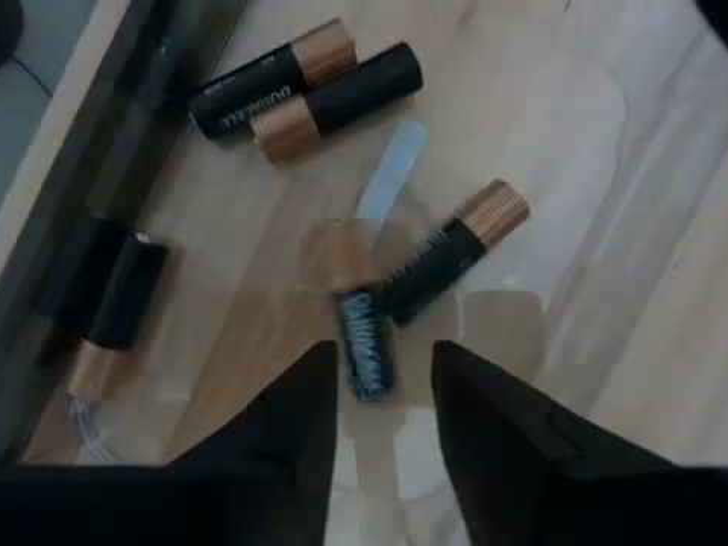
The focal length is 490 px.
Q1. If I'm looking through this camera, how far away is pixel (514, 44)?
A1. 5.7 in

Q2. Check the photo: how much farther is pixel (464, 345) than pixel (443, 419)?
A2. 2.0 in

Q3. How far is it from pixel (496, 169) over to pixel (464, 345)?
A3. 2.1 in

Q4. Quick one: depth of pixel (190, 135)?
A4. 5.6 in

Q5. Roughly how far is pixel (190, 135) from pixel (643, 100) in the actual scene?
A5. 5.2 in

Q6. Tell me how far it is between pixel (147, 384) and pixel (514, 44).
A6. 5.8 in

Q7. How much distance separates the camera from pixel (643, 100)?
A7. 5.7 in

